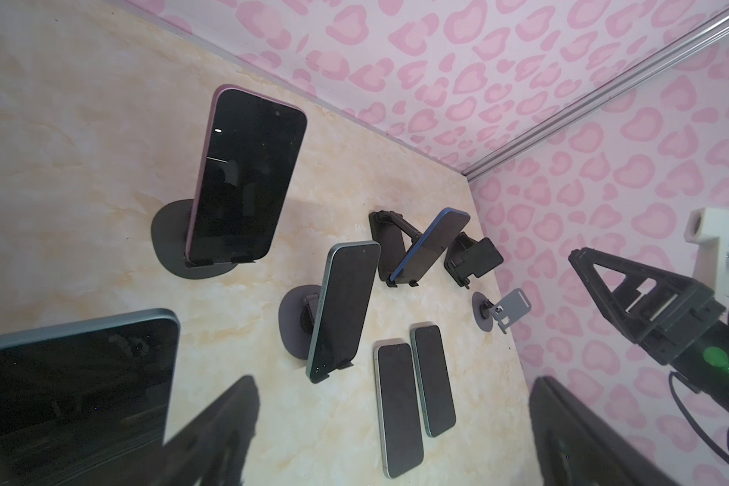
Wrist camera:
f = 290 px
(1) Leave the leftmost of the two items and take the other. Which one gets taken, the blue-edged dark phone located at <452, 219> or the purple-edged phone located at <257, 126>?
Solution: The blue-edged dark phone
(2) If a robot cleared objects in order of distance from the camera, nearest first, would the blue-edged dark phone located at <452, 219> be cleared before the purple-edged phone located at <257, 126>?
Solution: No
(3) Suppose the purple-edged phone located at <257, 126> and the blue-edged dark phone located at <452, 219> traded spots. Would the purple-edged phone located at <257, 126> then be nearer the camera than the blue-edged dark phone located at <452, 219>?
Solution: No
